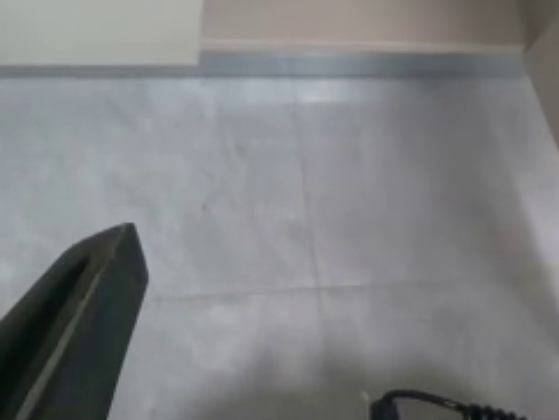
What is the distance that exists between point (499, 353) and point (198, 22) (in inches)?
19.90

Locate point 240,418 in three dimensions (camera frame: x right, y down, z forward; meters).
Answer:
(-0.042, 0.230, 0.814)

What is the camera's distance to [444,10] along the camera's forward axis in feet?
2.829

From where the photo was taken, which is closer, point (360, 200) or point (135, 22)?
point (135, 22)

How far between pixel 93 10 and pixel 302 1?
0.734 feet

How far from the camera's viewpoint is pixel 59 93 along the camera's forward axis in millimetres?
917

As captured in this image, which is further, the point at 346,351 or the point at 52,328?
the point at 346,351

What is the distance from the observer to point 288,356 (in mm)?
842

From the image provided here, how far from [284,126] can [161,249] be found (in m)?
0.218

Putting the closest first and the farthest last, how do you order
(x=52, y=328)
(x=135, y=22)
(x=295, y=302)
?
(x=52, y=328) → (x=135, y=22) → (x=295, y=302)

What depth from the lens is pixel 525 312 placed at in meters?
0.897

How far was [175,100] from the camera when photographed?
935 mm

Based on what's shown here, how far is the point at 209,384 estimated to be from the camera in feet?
2.701

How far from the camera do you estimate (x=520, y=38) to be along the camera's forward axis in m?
0.865

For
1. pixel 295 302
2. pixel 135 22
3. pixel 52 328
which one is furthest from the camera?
pixel 295 302

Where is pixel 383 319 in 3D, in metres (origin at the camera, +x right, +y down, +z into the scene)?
(0.124, 0.130, 0.870)

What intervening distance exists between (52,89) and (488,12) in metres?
0.513

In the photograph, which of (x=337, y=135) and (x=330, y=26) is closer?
(x=330, y=26)

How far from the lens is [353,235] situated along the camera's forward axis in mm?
904

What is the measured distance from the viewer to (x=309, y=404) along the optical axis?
0.826m

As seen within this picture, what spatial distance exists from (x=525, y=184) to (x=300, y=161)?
29.8 centimetres

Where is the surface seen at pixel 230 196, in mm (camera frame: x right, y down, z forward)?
(-54, -14, 903)

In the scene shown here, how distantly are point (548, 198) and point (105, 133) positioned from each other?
0.559 metres
